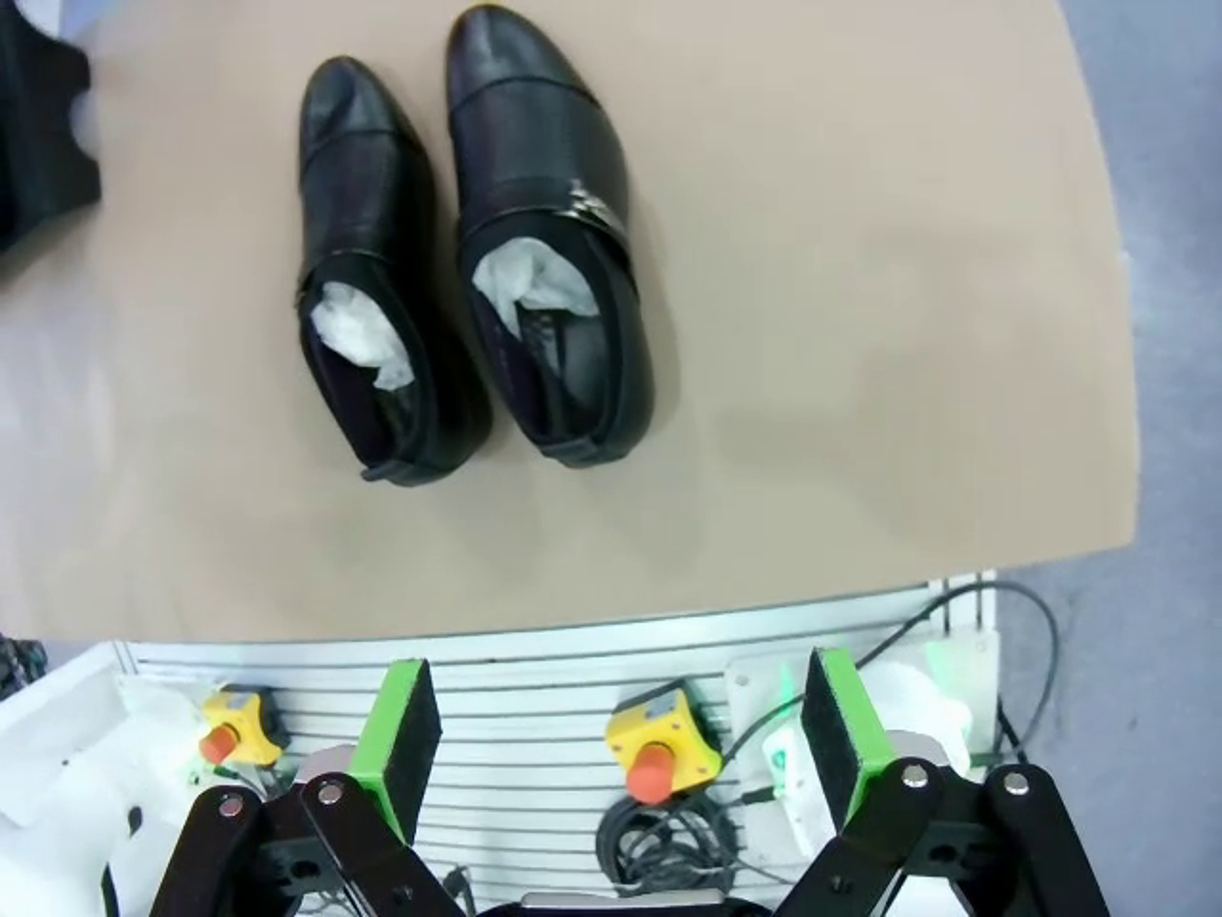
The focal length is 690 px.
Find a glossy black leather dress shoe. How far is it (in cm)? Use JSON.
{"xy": [537, 144], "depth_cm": 31.8}
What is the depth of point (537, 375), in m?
0.333
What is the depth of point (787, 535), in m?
0.409
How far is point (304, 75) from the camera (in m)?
0.392
